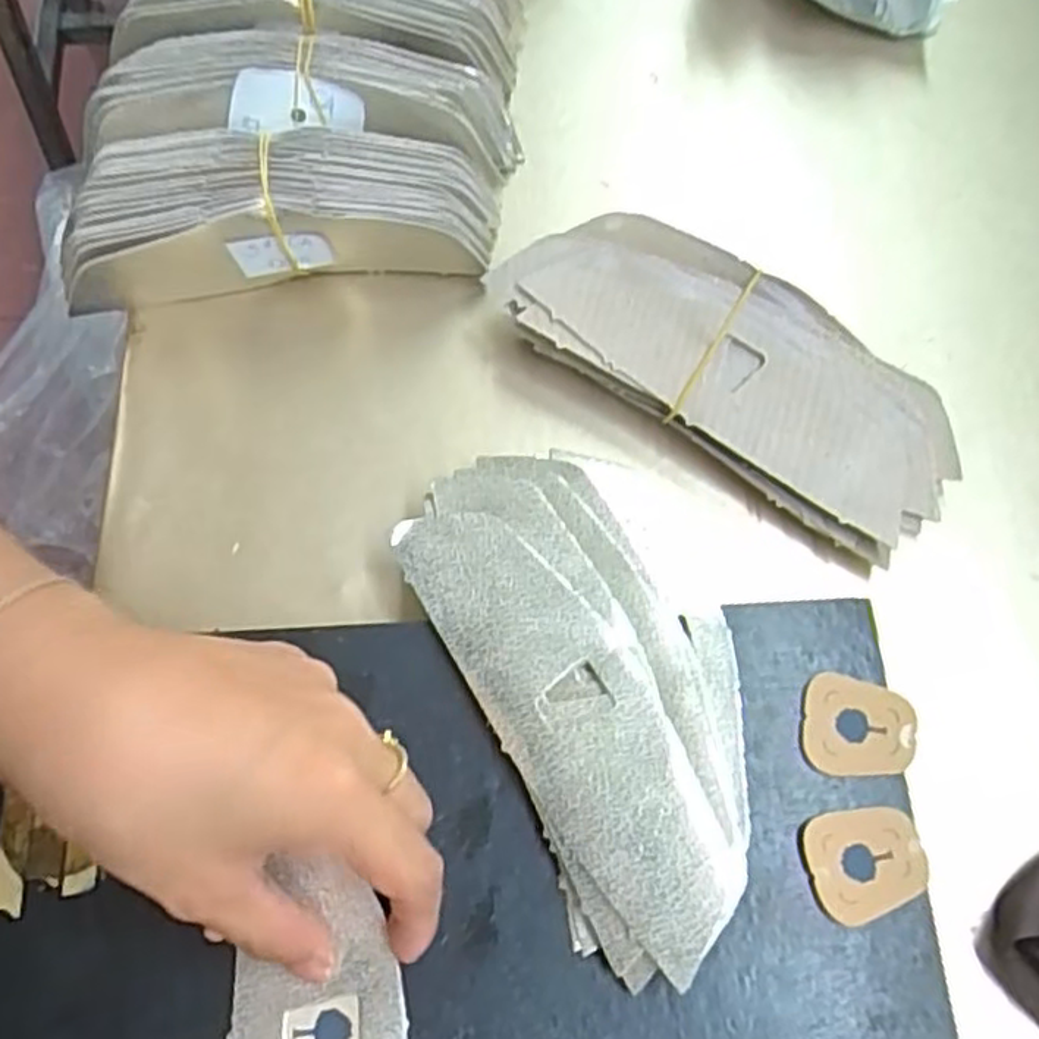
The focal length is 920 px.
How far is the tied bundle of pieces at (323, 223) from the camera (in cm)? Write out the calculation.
Opposite edges: (65, 234), (497, 192)
Physical size ~ 17.8 cm
Apparent size = sqrt((497 - 65)**2 + (234 - 192)**2) = 434 px
Distance from the camera = focal length * physical size / apparent size = 920 * 17.8 / 434 = 37.7 cm
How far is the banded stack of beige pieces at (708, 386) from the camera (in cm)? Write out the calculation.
Opposite edges: (529, 246), (940, 517)
Physical size ~ 20.0 cm
Apparent size = sqrt((940 - 529)**2 + (517 - 246)**2) = 492 px
Distance from the camera = focal length * physical size / apparent size = 920 * 20.0 / 492 = 37.4 cm
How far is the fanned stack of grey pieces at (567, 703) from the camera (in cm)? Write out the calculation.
Opposite edges: (455, 472), (690, 986)
Physical size ~ 19.1 cm
Apparent size = sqrt((690 - 455)**2 + (986 - 472)**2) = 565 px
Distance from the camera = focal length * physical size / apparent size = 920 * 19.1 / 565 = 31.1 cm
